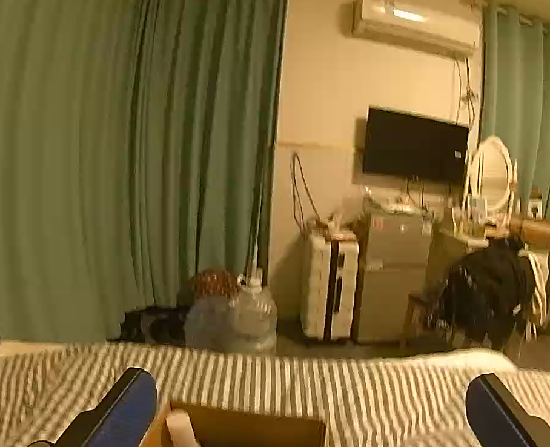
sensor-to-point x=5, y=298 distance (m): 1.0
sensor-to-point x=62, y=235 distance (m): 1.4
sensor-to-point x=309, y=2 distance (m): 2.2
sensor-to-point x=457, y=54 distance (m): 2.3
sensor-to-point x=358, y=94 distance (m): 2.3
